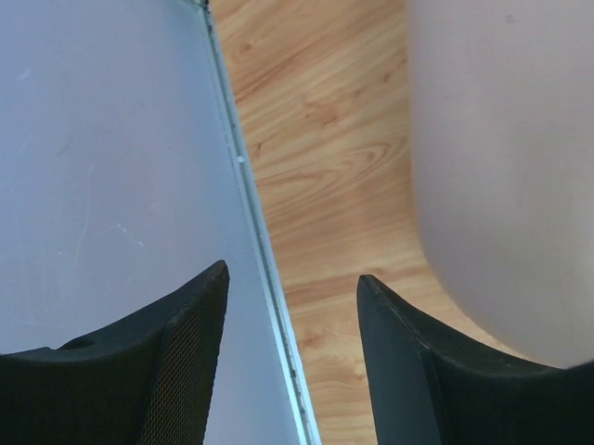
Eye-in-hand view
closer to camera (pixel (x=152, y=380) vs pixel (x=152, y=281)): pixel (x=152, y=380)
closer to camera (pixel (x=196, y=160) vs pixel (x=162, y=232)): pixel (x=162, y=232)
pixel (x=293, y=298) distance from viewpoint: 0.439 m
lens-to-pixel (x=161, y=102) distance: 0.446 m
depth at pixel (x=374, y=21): 0.402 m
